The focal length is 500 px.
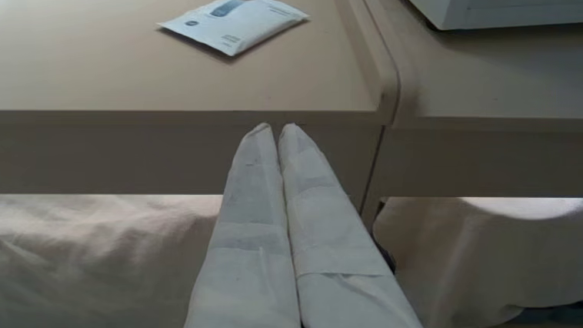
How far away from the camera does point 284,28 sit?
1.655 ft

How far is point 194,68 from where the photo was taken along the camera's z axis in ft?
1.451

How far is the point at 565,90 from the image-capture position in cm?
47.2

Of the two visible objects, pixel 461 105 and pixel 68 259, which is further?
pixel 68 259

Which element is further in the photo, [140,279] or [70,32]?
[140,279]

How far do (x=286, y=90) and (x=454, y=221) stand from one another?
1.338 ft

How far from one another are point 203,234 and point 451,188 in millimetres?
328

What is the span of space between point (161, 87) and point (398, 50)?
0.664 feet

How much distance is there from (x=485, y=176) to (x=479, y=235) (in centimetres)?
26.5

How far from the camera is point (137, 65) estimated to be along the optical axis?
437mm

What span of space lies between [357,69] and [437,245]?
395 mm

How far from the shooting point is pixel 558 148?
0.464 meters

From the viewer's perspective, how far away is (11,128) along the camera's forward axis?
1.272 feet

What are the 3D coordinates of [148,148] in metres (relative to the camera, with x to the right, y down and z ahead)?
(-0.122, -0.013, 0.416)

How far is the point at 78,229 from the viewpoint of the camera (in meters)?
0.681

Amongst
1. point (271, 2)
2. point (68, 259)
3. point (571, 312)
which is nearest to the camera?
point (271, 2)

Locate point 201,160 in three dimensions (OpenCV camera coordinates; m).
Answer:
(-0.080, -0.003, 0.433)

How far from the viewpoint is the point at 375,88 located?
0.420 m

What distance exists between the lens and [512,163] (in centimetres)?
47.2

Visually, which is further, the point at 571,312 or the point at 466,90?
the point at 571,312

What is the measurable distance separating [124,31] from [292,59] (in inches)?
6.63

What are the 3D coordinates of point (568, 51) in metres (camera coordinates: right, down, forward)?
(0.265, -0.109, 0.524)

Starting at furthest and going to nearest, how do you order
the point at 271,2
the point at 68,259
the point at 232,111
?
the point at 68,259, the point at 271,2, the point at 232,111
